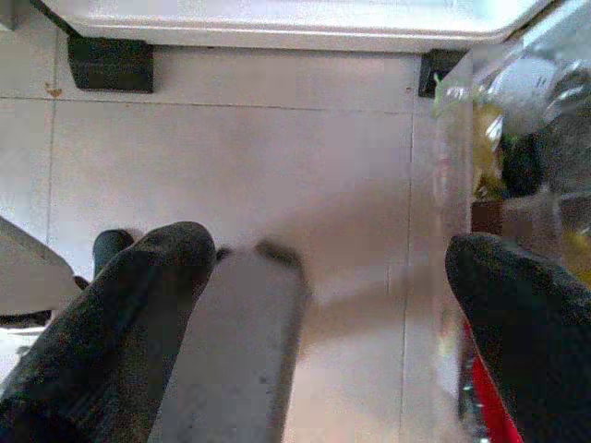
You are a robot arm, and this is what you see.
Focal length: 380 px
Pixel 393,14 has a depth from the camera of 500 mm.
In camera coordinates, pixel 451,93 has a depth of 555 mm.
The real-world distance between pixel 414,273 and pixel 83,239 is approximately 530 mm.
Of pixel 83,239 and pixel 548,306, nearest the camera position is pixel 548,306.
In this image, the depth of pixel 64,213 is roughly 583 mm.
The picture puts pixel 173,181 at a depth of 587 mm.
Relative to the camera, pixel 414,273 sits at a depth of 603 mm.
